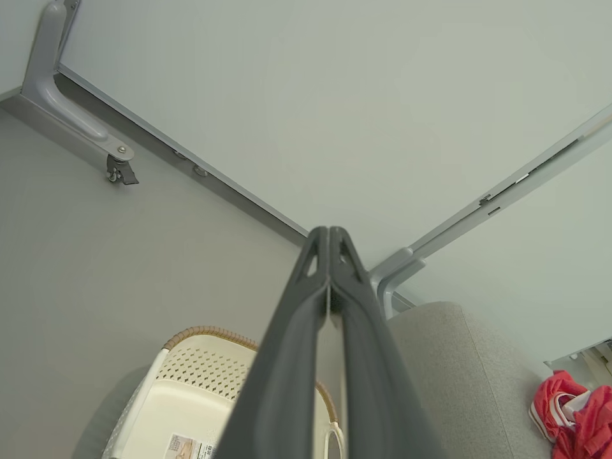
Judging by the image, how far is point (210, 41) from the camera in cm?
59.3

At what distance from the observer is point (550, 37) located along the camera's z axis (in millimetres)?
553

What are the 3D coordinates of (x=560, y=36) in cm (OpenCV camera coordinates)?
(49.0, -37.3, 55.0)

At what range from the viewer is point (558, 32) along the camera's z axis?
545 mm

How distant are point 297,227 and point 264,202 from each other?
4.64 inches

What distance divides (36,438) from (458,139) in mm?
884

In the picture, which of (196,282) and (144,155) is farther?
(144,155)

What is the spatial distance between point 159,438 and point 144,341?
5.79 inches

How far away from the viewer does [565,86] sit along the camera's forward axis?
609 mm

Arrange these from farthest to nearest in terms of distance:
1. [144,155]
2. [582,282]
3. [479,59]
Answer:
1. [582,282]
2. [144,155]
3. [479,59]

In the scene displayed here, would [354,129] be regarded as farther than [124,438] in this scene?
Yes

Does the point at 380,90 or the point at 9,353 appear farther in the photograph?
the point at 380,90

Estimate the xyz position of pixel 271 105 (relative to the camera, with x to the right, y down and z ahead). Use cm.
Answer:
(-7.4, -26.8, 66.8)

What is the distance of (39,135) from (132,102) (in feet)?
0.609

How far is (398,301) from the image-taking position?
1.048 metres

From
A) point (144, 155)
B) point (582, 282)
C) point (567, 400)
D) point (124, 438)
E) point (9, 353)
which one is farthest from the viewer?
point (582, 282)

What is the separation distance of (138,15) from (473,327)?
2.915 ft

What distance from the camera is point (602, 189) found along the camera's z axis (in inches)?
29.70

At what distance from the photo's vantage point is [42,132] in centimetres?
61.1

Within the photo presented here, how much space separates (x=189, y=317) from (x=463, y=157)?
696mm

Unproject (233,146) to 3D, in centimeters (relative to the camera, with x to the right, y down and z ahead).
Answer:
(-16.8, -19.4, 73.3)

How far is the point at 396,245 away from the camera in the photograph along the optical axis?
0.909 metres

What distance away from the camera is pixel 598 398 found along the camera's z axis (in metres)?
0.474
